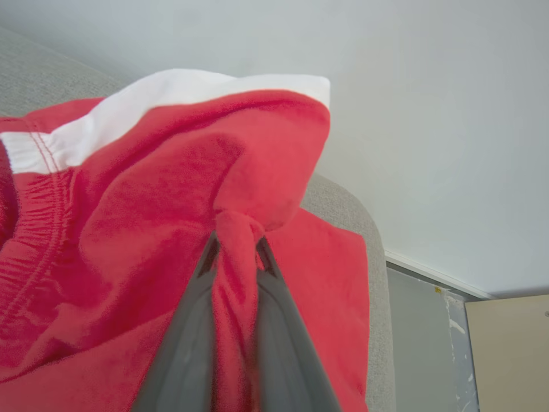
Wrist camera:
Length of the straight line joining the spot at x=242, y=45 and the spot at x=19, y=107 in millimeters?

That's roughly 237 mm.

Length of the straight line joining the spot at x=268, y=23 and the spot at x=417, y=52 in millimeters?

That's roughly 163 mm.

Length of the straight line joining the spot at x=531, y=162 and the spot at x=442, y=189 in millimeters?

That's roughly 115 mm.

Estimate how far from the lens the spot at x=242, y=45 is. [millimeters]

Somewhere near 331 mm.

